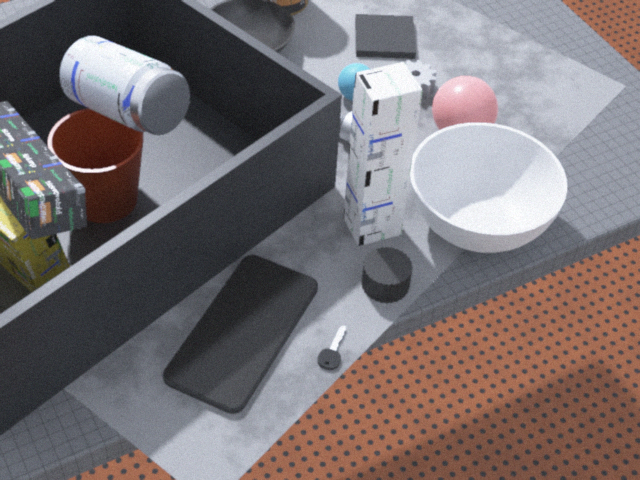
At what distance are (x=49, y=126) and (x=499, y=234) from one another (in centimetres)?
47.5

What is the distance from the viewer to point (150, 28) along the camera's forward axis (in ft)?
3.71

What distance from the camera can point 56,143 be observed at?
0.98 meters

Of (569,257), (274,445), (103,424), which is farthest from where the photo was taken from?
(274,445)

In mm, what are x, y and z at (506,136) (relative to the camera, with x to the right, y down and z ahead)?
(181, -100, 1044)

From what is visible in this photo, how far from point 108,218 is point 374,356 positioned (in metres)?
0.94

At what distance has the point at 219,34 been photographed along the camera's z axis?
104.3cm

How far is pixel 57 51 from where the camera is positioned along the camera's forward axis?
109.0 centimetres

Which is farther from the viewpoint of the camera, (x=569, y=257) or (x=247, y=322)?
(x=569, y=257)

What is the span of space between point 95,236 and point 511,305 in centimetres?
111.7

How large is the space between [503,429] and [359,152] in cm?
97.2

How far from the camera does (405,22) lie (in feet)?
4.03

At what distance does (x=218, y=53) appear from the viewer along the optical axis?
1.06 meters

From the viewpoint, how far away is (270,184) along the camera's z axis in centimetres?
96.7

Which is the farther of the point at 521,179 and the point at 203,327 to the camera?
the point at 521,179

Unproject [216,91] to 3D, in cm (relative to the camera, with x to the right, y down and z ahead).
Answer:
(-10.6, -15.3, 110.5)

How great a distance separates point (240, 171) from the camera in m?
0.92
